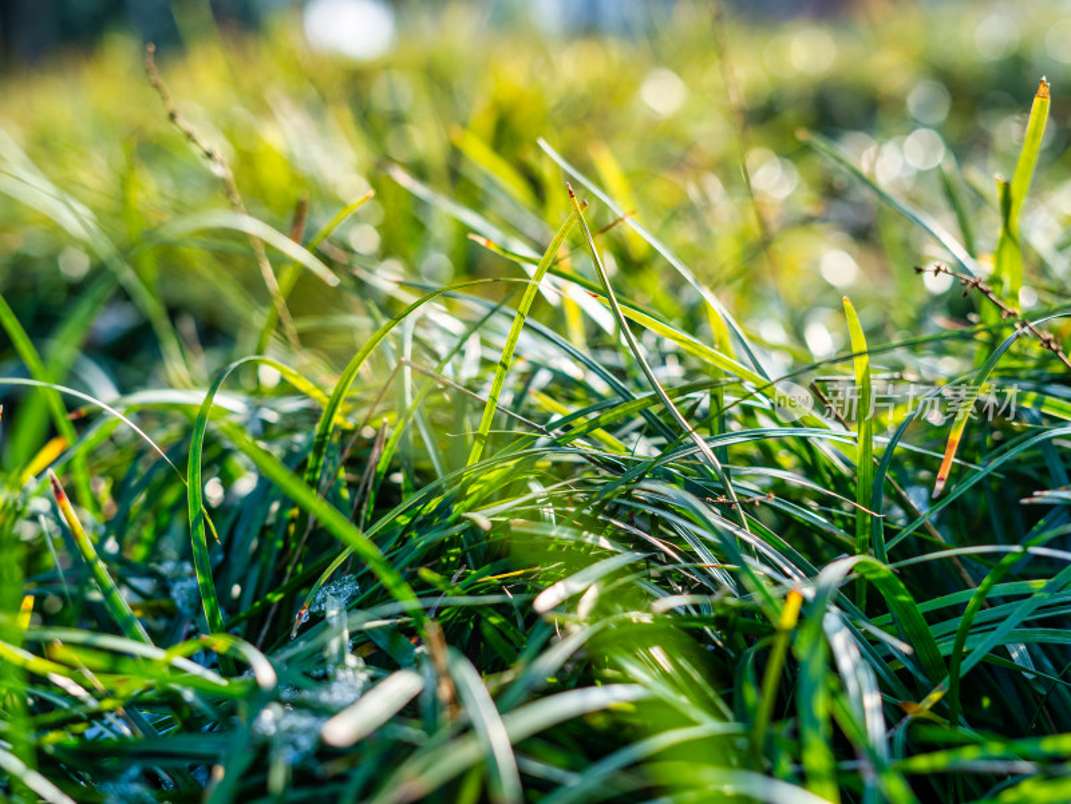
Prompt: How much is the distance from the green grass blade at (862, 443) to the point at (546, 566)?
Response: 7.5cm

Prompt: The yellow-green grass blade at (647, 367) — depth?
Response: 23.7cm

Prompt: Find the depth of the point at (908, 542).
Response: 28.5cm

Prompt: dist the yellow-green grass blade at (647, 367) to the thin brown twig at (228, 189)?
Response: 17.4cm

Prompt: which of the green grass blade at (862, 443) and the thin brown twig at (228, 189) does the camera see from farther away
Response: The thin brown twig

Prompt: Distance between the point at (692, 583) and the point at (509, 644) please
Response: 4.4cm

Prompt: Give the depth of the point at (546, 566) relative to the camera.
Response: 25.1cm

